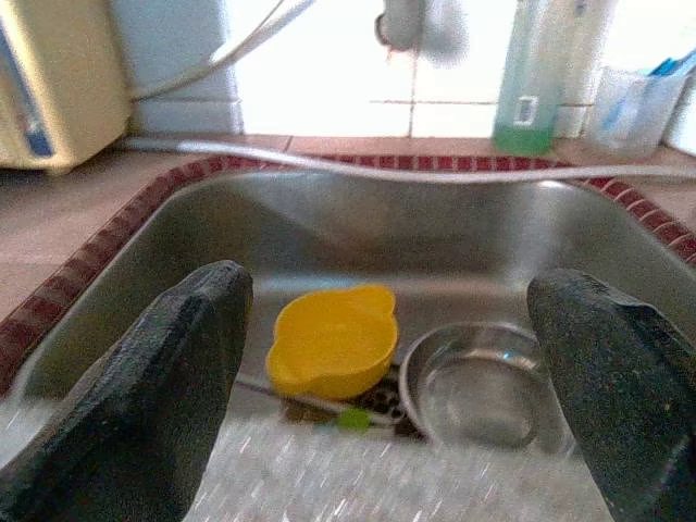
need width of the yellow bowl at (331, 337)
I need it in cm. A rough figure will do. around 10 centimetres
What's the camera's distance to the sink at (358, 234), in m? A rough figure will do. around 0.44 metres
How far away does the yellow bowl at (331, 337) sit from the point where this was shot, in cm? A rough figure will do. around 36 centimetres
